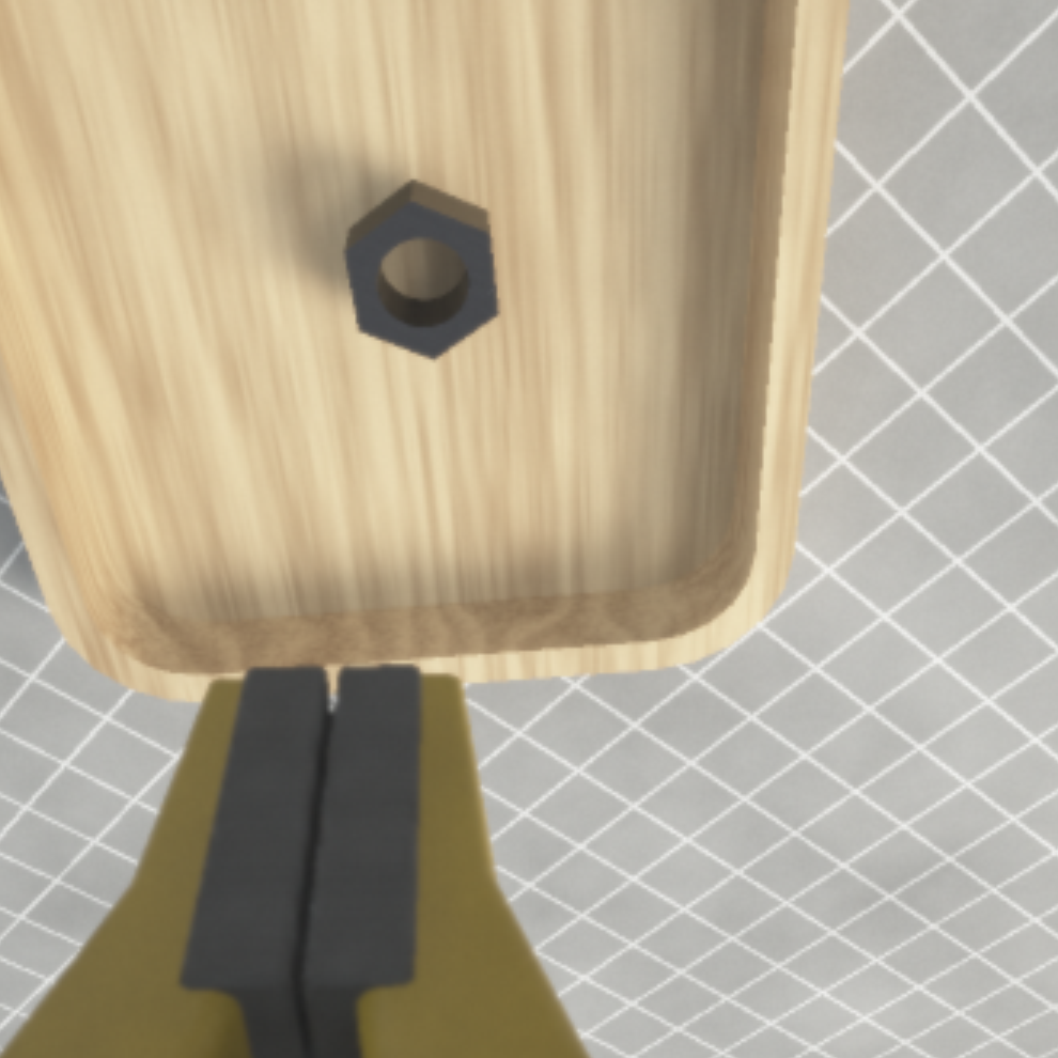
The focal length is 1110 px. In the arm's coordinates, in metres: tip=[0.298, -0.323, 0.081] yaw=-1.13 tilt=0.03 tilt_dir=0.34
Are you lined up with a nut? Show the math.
Nut: at (405, 312)
Where the gripper would land: (392, 235)
Offset right in the picture ≈ 0.001 m
Offset up in the picture ≈ -0.012 m
Picture right, in the arm's axes = (cos(yaw), sin(yaw)) = (cos(-1.13), sin(-1.13)) = (0.427, -0.904)
Picture up, in the arm's axes = (-sin(yaw), cos(yaw)) = (0.904, 0.427)
Move = offset right × picture right + offset up × picture up = 0.001 × (0.427, -0.904) + (-0.012) × (0.904, 0.427) = (-0.010, -0.006) m
New position = tip + move = (0.298, -0.323) + (-0.010, -0.006) = (0.288, -0.329) m
Length of the move = √((-0.010)² + (-0.006)²) = 0.012 m
Lined up (within 0.02 m)? 0.012 < 0.02, so yes
